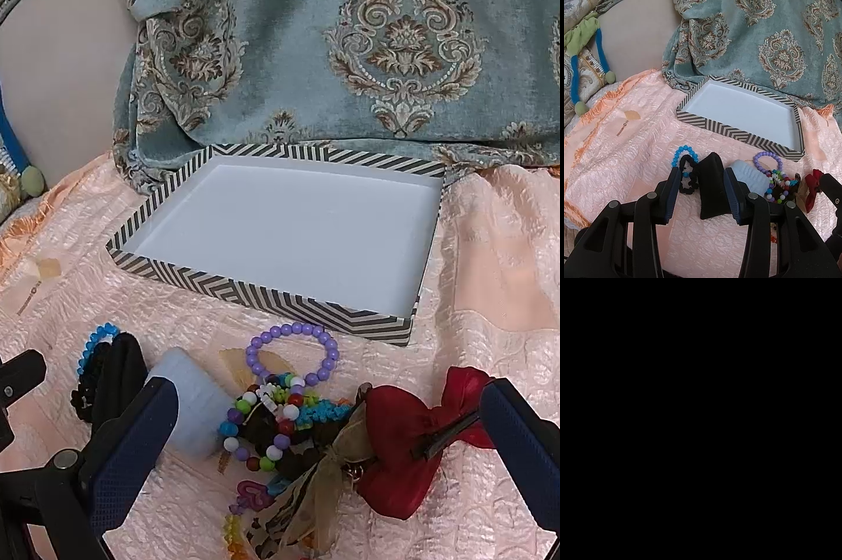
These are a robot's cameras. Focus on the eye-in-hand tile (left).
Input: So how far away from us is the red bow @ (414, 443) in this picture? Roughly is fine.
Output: The depth is 7 inches.
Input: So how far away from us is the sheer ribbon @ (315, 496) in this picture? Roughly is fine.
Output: The depth is 6 inches.
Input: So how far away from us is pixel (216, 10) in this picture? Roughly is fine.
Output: The depth is 17 inches.
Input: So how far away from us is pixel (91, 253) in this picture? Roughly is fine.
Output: The depth is 16 inches.
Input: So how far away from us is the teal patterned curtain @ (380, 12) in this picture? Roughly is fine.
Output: The depth is 15 inches.
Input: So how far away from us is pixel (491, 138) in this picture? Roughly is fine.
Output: The depth is 16 inches.
